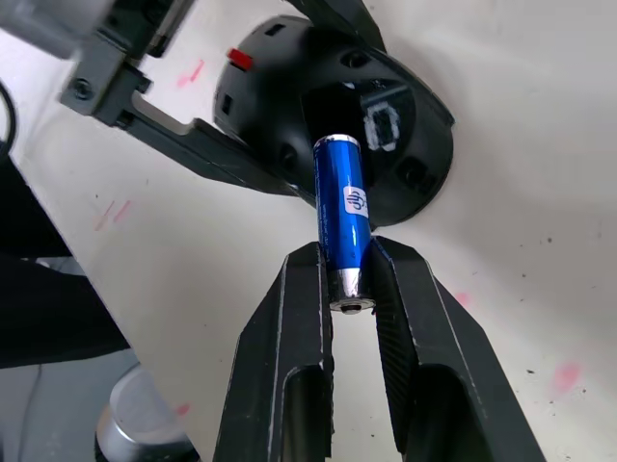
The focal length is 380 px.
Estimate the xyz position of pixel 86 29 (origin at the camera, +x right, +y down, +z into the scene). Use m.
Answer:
(-0.060, -0.054, 0.102)

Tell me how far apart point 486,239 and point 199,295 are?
0.121 metres

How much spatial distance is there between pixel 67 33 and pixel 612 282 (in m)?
0.166

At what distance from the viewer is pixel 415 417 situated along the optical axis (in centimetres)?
6.3

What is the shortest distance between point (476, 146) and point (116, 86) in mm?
117

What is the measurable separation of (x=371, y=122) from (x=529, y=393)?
94 millimetres

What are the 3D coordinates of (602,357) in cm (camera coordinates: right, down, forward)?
(8.2, 3.6, 10.3)

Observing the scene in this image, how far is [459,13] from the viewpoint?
13.7 centimetres

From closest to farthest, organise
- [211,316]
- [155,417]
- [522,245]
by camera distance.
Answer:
[522,245] → [211,316] → [155,417]

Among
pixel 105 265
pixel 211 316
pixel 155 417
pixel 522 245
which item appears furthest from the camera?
pixel 155 417

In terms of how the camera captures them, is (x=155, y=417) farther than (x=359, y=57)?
Yes

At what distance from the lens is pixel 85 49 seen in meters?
0.105

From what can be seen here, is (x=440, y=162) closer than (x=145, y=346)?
Yes

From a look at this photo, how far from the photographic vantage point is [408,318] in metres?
0.065

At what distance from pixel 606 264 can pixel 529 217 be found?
0.077 feet

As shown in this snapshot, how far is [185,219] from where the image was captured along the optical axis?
0.185 m

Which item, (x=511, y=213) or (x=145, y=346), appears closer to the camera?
(x=511, y=213)

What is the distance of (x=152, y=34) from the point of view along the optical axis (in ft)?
0.361

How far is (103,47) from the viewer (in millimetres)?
106

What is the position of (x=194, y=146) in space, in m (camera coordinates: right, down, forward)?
(-0.038, -0.027, 0.128)

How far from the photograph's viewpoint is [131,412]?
1.070ft

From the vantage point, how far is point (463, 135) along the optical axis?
131 mm

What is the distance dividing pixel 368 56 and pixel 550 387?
115 mm
